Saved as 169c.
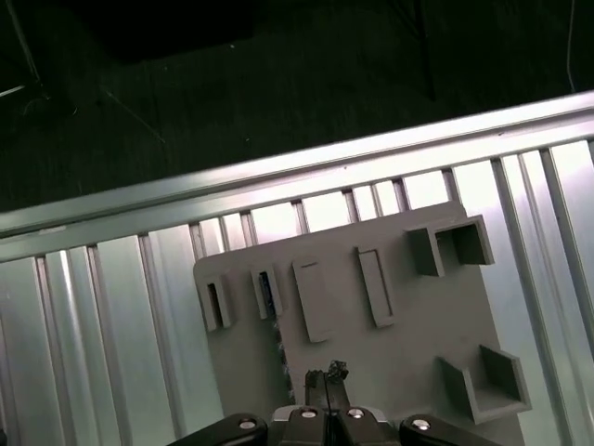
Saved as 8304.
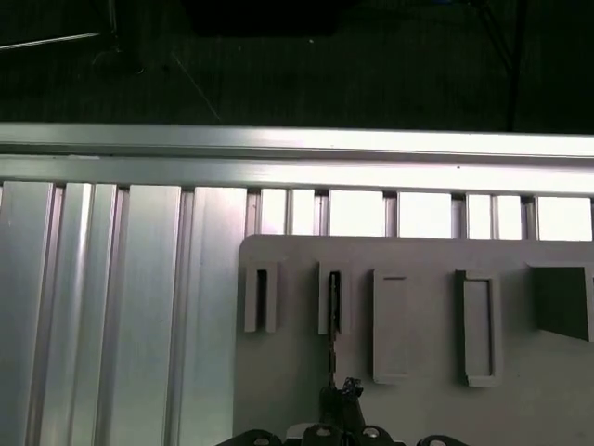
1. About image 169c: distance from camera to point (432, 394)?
Roughly 0.265 metres from the viewpoint.
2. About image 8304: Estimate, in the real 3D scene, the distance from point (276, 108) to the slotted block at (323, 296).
Just about 0.925 metres.
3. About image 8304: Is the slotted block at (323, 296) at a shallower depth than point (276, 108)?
Yes.
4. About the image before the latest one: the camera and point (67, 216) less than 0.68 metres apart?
Yes.
